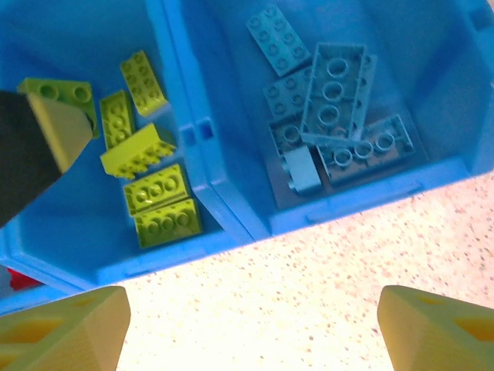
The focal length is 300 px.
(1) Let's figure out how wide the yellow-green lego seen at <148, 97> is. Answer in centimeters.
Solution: About 3.0 centimeters, judging by the image.
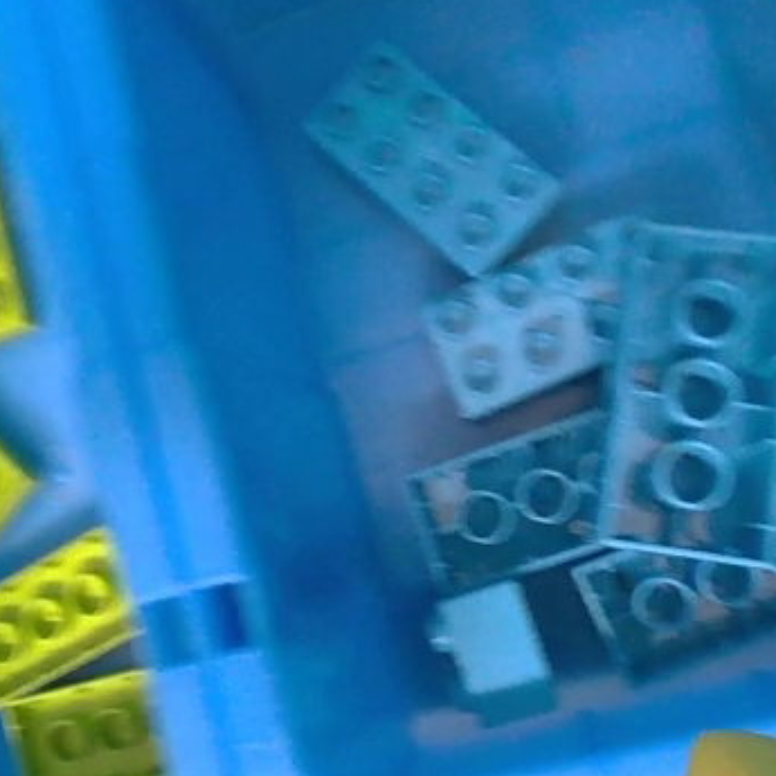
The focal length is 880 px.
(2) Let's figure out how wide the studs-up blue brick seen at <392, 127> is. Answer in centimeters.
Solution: About 3.2 centimeters, judging by the image.
